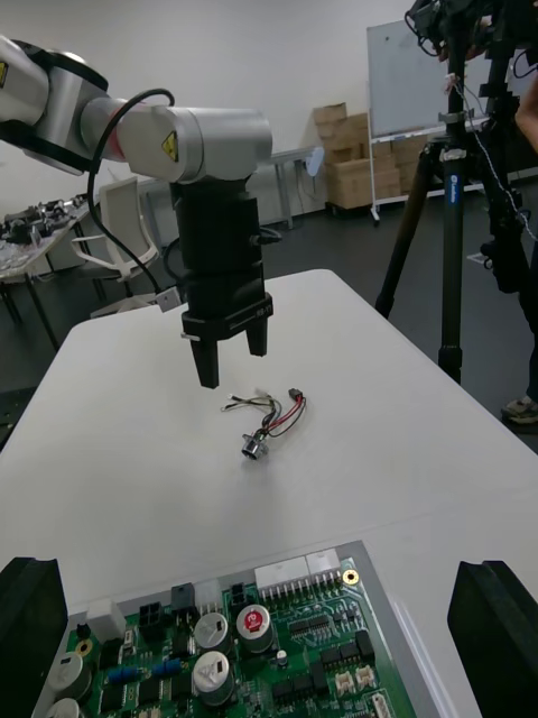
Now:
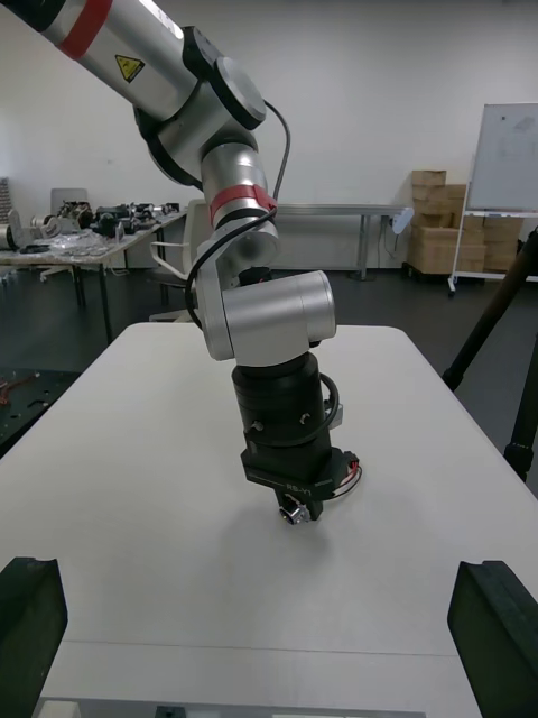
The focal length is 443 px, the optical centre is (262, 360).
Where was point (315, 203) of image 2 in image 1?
hidden
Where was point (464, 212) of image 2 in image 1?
[371, 140]
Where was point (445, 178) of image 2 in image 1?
[346, 110]
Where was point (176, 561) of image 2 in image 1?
[168, 513]
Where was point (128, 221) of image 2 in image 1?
[41, 223]
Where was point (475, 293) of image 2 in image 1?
[399, 217]
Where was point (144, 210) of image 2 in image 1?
[54, 208]
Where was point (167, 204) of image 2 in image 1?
[77, 196]
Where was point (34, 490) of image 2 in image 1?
[26, 494]
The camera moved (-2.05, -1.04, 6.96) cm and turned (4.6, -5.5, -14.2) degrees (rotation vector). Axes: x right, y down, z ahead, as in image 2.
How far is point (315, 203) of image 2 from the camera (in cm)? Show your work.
Same point in image 1: hidden, so can't triangulate
Depth ≈ 505.4 cm
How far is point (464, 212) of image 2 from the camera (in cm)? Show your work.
Same point in image 1: (371, 140)
Lens distortion: small
Corrected for the turn = (371, 140) rotated by (-4.6, 5.5, 14.2) degrees = (459, 214)
Disparity in x = 459 - 464 = -5 px, too small to triangulate
Depth ≈ 424.5 cm
